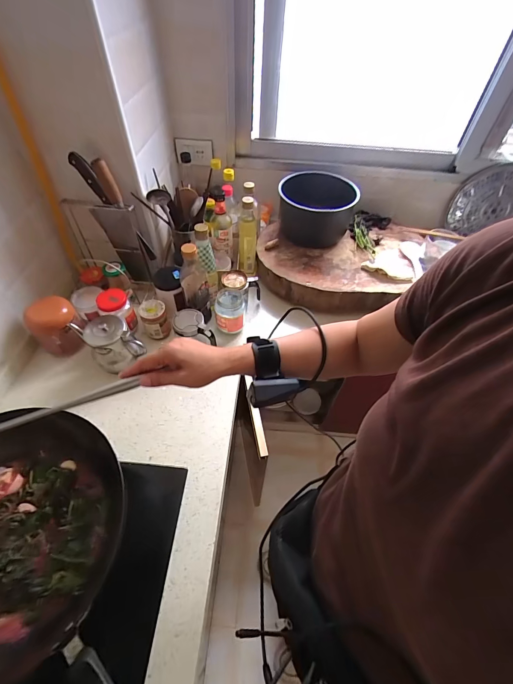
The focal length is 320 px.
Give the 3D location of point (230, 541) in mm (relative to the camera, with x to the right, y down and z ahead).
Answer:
(-97, 740, 1171)

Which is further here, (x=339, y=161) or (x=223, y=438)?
(x=339, y=161)

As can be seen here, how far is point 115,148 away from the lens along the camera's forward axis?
2.393 feet

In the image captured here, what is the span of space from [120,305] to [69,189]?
1.027ft

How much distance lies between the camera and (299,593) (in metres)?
0.419

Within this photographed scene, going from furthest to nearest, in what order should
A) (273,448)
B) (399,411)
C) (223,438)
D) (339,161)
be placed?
(273,448), (339,161), (223,438), (399,411)

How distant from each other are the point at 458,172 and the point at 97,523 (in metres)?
1.299

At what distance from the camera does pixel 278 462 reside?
1.366m

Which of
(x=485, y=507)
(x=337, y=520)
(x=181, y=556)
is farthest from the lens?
(x=181, y=556)

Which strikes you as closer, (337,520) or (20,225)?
(337,520)

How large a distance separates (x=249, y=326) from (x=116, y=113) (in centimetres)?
61.3

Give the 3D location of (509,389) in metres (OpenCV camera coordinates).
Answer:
(0.145, 0.027, 0.181)

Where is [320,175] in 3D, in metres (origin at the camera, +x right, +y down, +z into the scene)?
(0.205, -0.531, 1.008)

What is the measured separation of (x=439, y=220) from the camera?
3.562 ft

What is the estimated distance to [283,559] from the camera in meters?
0.449

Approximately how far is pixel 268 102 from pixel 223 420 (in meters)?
0.876

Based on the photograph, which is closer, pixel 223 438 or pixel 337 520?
pixel 337 520

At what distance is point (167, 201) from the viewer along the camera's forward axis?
2.827 feet

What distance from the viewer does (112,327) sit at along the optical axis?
0.726 m

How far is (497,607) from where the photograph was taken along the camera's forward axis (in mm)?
170

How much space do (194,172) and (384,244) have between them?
2.179 feet

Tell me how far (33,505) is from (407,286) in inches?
37.81

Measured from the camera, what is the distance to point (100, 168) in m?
0.720
